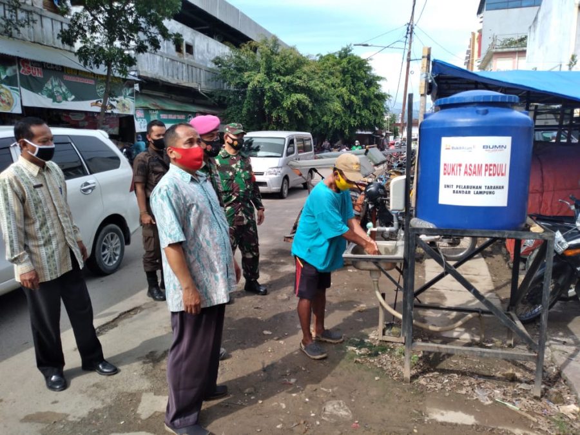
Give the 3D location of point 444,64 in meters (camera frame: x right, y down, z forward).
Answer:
(1.36, -1.35, 3.94)

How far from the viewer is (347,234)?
321 centimetres

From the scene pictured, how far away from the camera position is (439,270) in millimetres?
5910

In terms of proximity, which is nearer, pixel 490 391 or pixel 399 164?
pixel 490 391

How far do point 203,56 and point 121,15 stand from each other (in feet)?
27.0

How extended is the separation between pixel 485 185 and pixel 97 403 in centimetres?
273

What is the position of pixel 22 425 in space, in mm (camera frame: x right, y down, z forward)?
(-1578, 1226, 2639)

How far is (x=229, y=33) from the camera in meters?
21.5

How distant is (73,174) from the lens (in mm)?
4688

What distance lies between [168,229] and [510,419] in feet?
7.55

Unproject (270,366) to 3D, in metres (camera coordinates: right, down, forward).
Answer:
(-0.14, 1.11, 3.33)

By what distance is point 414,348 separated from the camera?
3006 mm

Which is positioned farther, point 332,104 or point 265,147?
point 332,104

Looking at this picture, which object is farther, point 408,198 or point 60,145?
point 60,145

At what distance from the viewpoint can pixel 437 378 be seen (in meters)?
3.14

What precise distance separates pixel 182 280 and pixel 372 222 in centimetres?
490

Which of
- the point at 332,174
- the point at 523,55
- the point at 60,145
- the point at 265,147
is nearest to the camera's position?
the point at 332,174

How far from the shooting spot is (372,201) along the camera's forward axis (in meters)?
6.74

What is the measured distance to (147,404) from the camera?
2.83m

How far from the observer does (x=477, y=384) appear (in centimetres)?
307

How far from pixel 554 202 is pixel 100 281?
546 centimetres

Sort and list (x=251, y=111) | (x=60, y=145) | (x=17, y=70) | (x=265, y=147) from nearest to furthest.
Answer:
(x=60, y=145)
(x=17, y=70)
(x=265, y=147)
(x=251, y=111)

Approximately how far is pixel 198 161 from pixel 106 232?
125 inches
